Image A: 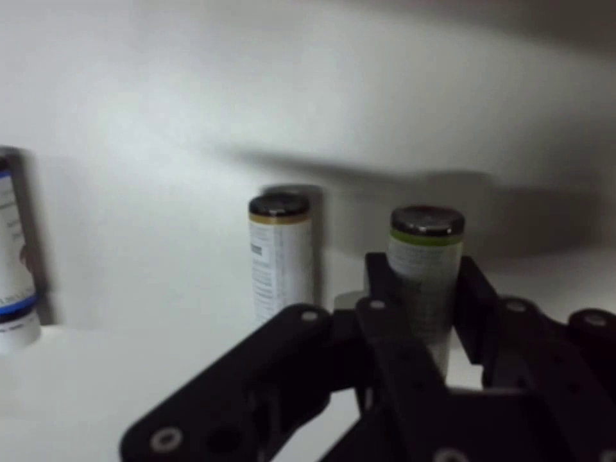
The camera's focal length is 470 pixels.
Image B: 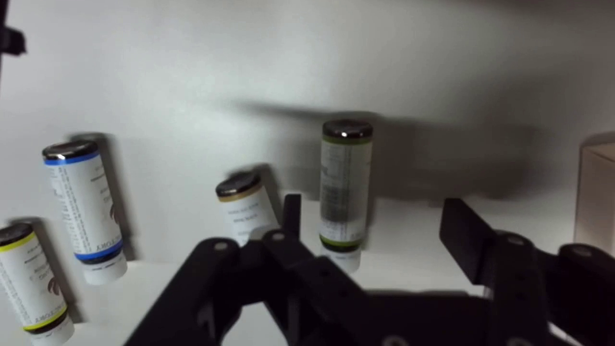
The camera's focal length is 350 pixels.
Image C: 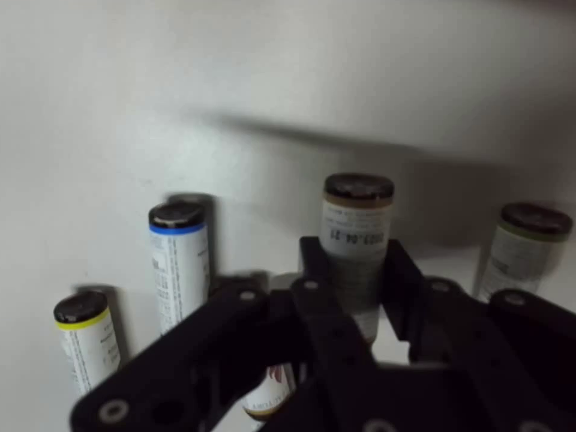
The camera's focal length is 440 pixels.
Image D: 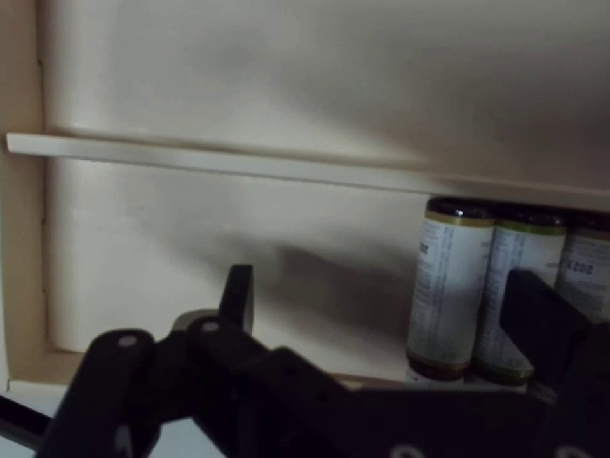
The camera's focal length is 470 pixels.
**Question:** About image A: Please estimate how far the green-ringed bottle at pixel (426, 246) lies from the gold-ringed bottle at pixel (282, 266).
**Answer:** 5.7 cm.

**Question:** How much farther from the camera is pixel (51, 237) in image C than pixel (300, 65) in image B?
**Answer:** 3.7 cm.

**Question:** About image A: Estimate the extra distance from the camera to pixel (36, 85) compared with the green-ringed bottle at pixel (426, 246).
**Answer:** 4.0 cm.

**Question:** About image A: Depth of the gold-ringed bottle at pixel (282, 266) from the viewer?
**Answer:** 18.0 cm.

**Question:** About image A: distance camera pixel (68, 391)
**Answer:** 23.4 cm.

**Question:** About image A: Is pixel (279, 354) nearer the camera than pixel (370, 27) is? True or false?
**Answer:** True.

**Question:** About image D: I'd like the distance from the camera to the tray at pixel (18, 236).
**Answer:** 16.8 cm.

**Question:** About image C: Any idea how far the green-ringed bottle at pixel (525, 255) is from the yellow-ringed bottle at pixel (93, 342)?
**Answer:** 18.9 cm.

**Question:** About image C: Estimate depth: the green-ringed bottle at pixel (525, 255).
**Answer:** 16.8 cm.

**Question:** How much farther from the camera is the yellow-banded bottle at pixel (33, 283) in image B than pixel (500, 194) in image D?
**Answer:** 4.0 cm.

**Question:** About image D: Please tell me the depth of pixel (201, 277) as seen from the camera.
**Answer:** 18.6 cm.

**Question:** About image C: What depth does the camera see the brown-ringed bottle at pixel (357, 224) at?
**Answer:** 14.7 cm.

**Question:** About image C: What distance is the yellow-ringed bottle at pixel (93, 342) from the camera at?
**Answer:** 20.3 cm.

